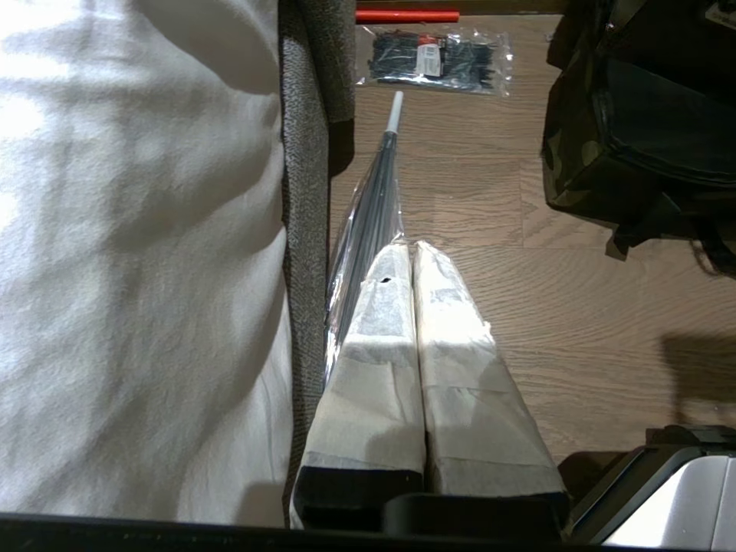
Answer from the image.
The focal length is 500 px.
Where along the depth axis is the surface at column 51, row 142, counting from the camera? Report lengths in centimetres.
Its depth is about 13.0cm.
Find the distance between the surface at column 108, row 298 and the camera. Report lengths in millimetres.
About 144mm from the camera.
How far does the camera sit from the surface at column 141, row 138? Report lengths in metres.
The camera is 0.163m from the surface at column 141, row 138.
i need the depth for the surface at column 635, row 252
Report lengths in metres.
Its depth is about 0.670m.
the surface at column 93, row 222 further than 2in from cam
Yep
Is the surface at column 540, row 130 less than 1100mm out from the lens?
Yep
